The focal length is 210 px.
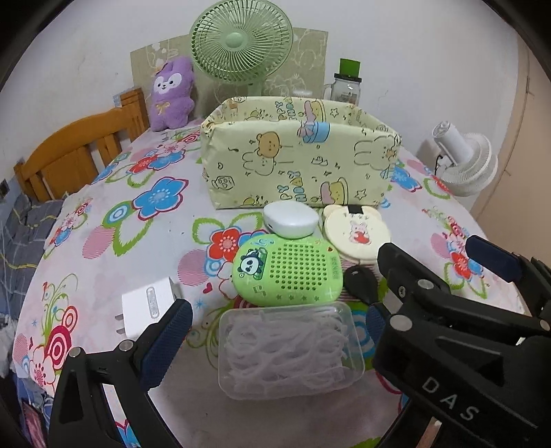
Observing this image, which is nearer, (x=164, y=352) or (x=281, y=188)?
(x=164, y=352)

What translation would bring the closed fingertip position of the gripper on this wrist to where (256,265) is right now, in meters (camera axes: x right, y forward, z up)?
(-0.017, 0.042, 0.015)

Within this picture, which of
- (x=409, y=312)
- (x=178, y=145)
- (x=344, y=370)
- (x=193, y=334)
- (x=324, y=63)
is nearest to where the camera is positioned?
(x=409, y=312)

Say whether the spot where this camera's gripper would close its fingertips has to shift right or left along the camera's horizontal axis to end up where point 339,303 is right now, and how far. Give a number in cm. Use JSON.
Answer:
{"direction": "right", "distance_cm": 4.0}

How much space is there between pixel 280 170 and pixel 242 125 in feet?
0.184

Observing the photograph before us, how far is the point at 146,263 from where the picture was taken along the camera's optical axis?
18.0 cm

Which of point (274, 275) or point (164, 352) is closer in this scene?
point (164, 352)

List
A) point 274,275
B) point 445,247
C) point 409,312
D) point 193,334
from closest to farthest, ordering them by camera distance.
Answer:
point 409,312
point 193,334
point 274,275
point 445,247

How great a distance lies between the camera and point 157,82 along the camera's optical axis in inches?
15.25

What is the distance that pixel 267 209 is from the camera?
0.199 m

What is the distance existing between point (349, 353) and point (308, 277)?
69 millimetres

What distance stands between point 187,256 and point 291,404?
0.153 m

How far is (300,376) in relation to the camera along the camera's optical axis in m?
0.110

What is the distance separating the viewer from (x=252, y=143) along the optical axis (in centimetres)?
16.6

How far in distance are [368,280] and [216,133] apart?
0.180 m

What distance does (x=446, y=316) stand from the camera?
51mm

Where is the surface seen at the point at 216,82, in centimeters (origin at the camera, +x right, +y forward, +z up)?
(-17.9, 47.3, 46.1)

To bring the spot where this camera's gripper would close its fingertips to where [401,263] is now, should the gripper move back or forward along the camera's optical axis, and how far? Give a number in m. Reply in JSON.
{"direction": "back", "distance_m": 0.041}

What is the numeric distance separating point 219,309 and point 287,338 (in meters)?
0.061

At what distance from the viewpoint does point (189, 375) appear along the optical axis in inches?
4.62

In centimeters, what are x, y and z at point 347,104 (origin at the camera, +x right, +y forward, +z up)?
(10.8, 26.6, 21.1)

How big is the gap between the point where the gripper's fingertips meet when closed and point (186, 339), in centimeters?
7.8

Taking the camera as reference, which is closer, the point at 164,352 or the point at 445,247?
the point at 164,352

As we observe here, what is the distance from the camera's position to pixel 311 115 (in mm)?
278

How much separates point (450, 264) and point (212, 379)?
261mm

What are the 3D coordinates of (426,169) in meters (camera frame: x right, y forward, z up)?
(0.312, 0.347, 0.151)

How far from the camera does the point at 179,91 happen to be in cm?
40.9
